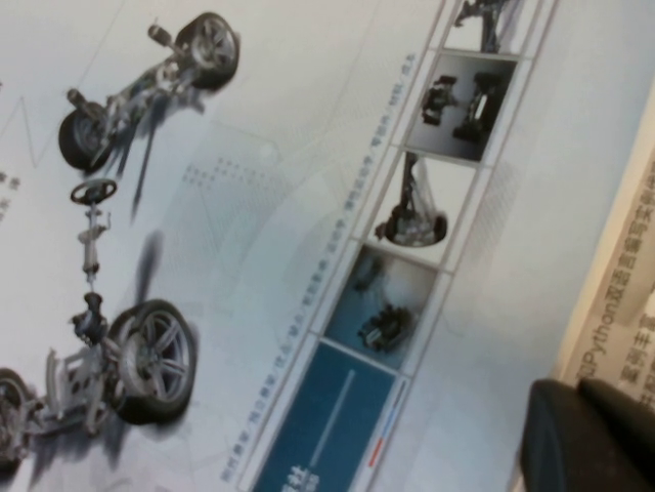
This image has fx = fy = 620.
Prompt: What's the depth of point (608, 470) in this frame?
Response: 84 mm

